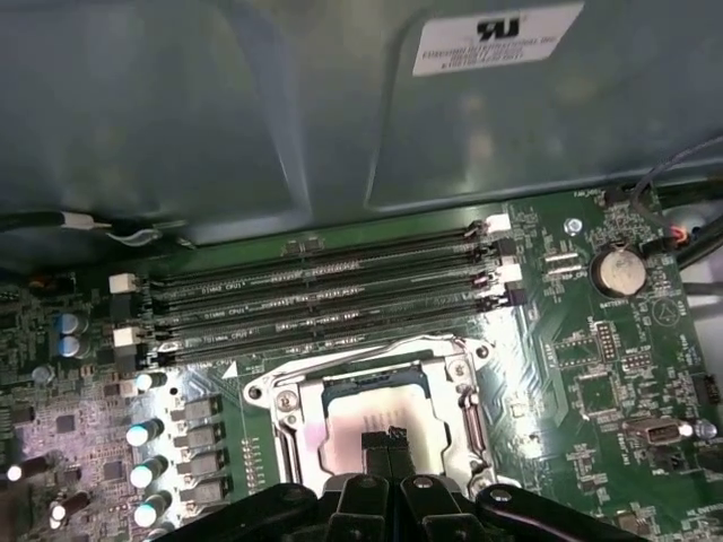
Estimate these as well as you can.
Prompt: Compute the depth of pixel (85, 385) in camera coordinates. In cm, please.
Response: 17.7 cm

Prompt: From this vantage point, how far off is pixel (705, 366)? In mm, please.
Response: 191 mm

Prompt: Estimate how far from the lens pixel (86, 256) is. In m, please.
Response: 0.177 m

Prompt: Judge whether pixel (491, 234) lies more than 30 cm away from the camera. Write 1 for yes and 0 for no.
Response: 0

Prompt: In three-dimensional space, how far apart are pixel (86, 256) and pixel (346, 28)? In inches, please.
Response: 5.9 in

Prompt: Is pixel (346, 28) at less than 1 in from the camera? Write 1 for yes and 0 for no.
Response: 0

